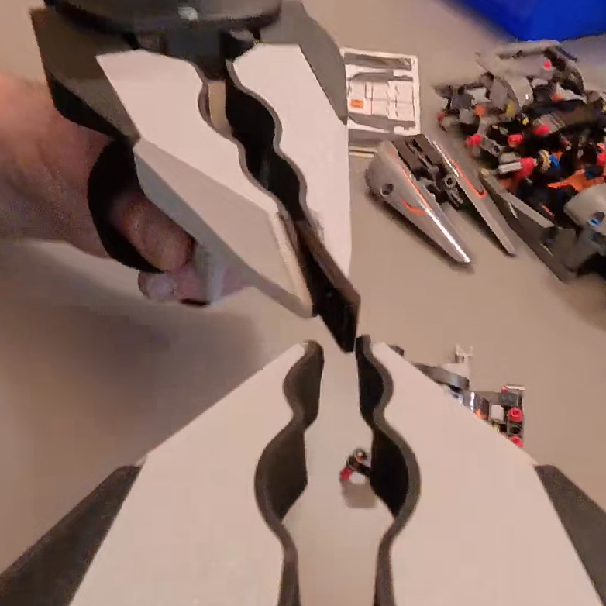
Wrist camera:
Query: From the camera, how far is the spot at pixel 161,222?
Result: approx. 20.3cm
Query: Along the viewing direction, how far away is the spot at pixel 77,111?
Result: approx. 19.0cm
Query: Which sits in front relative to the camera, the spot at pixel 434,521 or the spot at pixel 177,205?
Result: the spot at pixel 434,521
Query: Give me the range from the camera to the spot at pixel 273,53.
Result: approx. 21.5cm
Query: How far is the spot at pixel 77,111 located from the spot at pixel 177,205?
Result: approx. 4.4cm
